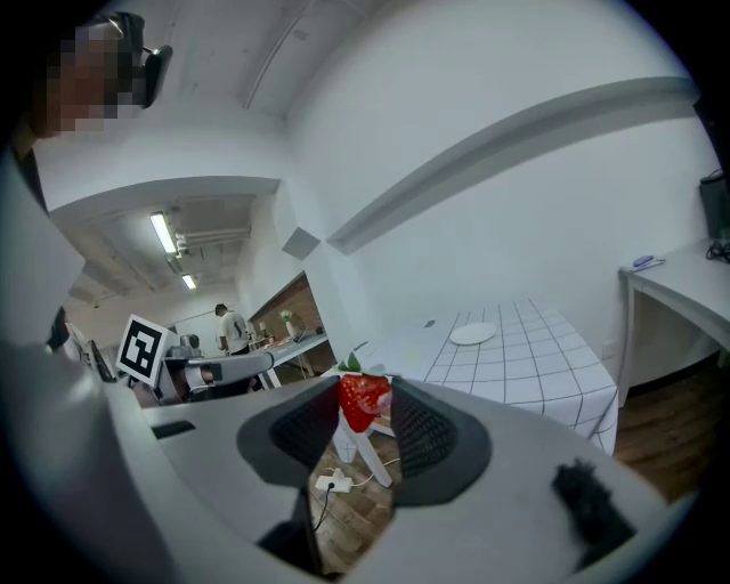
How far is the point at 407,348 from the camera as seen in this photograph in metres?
0.618

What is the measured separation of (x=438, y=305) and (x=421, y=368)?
0.572 m

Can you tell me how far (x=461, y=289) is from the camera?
0.834 m

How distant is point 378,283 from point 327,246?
467mm

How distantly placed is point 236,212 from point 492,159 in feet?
11.865

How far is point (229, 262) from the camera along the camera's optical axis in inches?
162.33

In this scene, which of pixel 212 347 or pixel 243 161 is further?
pixel 212 347

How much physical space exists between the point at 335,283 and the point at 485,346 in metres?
0.999

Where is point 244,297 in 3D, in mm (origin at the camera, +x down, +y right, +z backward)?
(173, -3433, -4275)

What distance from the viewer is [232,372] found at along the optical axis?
0.164 m

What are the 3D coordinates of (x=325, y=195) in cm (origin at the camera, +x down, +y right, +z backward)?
(-69.4, -29.4, -113.9)

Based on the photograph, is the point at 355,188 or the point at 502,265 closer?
the point at 502,265

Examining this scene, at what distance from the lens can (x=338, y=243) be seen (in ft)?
4.293

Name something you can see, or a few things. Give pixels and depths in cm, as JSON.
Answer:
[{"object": "strawberry", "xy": [362, 398], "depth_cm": 9.9}]

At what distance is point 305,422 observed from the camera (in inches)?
2.79

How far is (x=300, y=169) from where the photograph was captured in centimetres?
127.4

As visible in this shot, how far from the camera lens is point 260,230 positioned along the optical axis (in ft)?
7.637

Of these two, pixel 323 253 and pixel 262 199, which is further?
pixel 262 199
